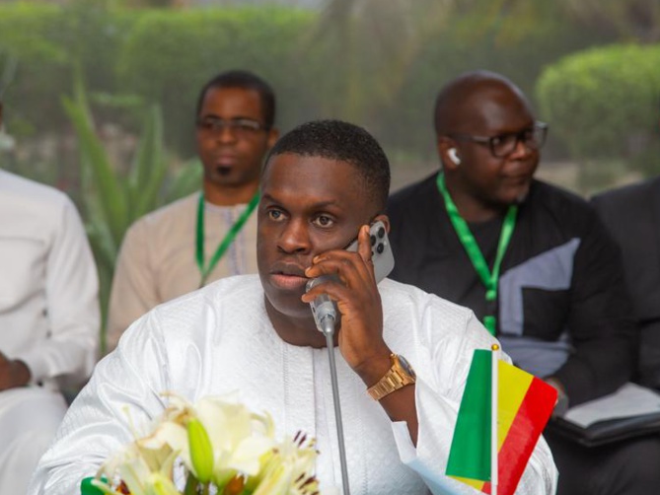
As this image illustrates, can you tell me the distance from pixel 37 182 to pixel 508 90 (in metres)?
2.13

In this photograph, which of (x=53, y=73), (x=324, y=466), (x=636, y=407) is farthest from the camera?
(x=53, y=73)

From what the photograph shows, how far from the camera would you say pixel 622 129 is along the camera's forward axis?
609 cm

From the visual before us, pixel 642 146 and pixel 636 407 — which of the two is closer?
pixel 636 407

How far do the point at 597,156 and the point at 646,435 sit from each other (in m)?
2.25

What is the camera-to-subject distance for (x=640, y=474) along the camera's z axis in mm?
4053

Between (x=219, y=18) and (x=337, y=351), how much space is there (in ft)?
11.0

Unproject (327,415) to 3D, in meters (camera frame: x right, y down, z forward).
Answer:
(-0.01, 0.39, 2.78)

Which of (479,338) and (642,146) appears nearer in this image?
(479,338)

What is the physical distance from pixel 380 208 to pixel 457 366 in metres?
0.42

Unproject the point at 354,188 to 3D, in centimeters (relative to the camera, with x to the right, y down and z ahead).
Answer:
(6, -14, 277)

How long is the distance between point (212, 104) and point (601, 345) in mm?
1880

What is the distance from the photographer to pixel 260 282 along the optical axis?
293 centimetres

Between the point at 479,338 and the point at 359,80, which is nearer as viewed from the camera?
the point at 479,338

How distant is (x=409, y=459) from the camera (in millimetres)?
2517

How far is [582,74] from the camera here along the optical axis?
6043 mm

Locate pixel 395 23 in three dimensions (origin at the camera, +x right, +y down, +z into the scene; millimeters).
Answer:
(324, -1117, 5949)

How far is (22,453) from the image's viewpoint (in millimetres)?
4252

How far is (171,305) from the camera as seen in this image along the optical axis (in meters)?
2.91

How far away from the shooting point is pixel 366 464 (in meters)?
2.74

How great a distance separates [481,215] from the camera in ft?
15.2

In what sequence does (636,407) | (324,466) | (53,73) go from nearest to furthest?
(324,466) < (636,407) < (53,73)

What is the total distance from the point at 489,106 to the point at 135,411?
2.39 meters
